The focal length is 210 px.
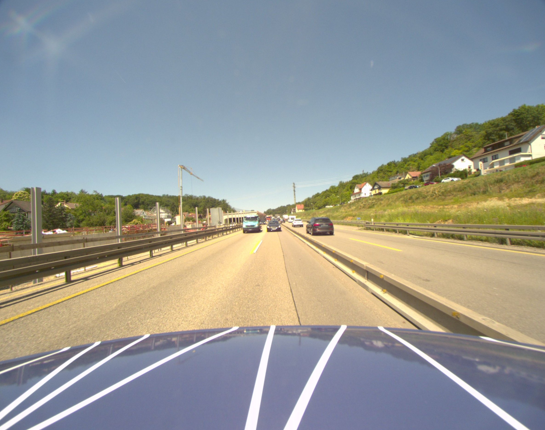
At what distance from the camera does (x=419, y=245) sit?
435 inches

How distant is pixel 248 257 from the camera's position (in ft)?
30.6

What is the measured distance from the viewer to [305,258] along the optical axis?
8513 millimetres

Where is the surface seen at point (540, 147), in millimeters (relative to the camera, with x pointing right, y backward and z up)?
(65729, -51746, 16519)

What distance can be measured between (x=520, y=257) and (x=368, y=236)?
945 cm

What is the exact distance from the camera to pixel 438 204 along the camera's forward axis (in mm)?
42874

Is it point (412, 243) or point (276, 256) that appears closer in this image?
point (276, 256)

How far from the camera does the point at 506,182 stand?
35.9 meters

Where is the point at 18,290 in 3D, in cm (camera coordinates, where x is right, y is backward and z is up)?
(-549, -450, -163)

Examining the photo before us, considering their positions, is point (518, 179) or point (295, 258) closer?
point (295, 258)

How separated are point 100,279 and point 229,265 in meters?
4.04

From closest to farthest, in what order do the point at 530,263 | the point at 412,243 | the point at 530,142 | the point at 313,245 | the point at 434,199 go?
the point at 530,263
the point at 313,245
the point at 412,243
the point at 434,199
the point at 530,142

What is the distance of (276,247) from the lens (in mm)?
12240

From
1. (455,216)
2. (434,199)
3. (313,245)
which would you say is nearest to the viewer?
(313,245)

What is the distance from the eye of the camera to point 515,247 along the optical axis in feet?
29.0

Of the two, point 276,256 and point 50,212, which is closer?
point 276,256

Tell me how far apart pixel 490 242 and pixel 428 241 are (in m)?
2.87

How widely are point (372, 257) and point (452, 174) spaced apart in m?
77.7

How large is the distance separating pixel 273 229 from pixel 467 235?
716 inches

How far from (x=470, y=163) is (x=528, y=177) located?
48169mm

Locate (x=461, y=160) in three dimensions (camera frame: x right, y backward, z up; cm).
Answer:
(6400, -7151, 1830)

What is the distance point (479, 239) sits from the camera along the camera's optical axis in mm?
10642

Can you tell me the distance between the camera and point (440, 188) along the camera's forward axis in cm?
5021
